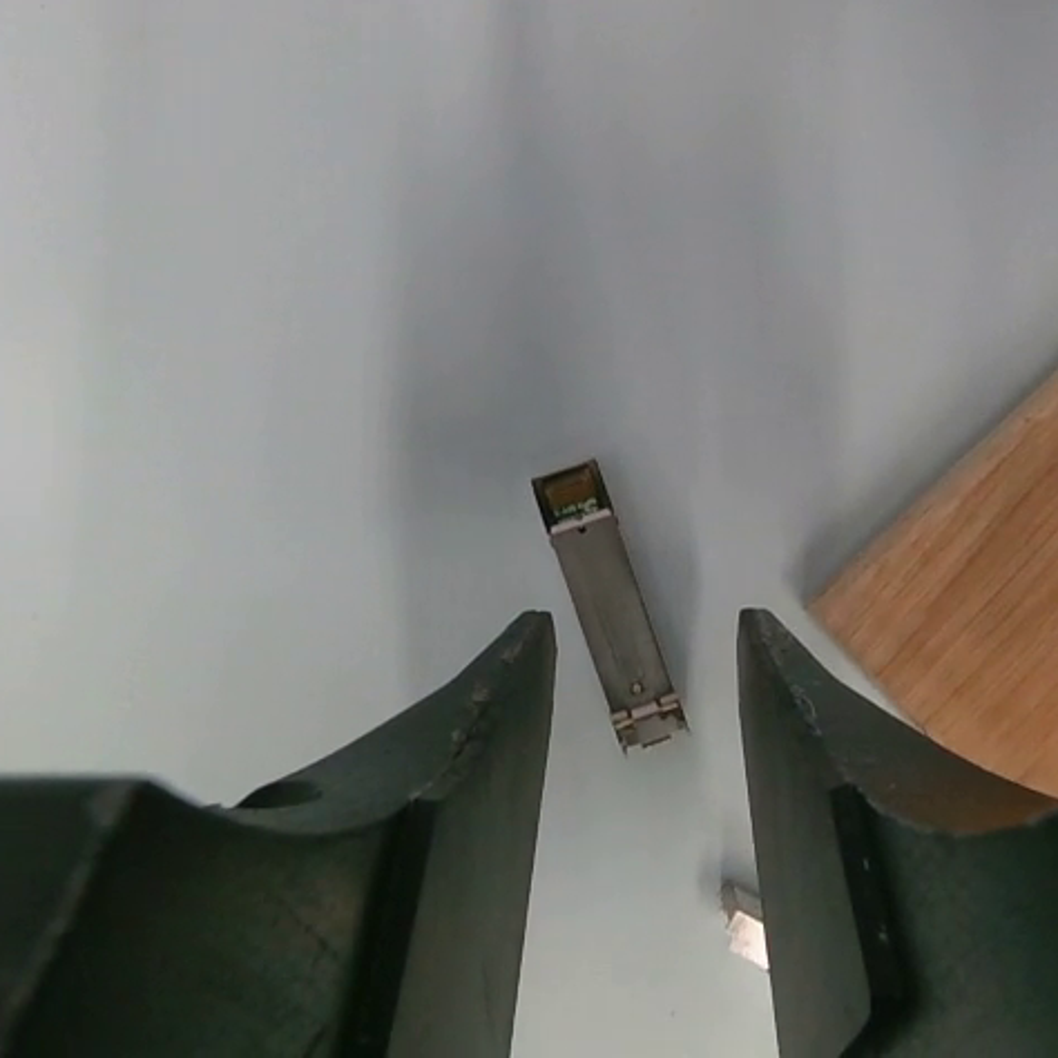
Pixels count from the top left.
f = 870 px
- the plug at x=610, y=610 depth from viewpoint: 16.7 cm
- the plug at x=610, y=610 major axis length: 5.5 cm
- grip width for the plug at x=610, y=610: 1.2 cm
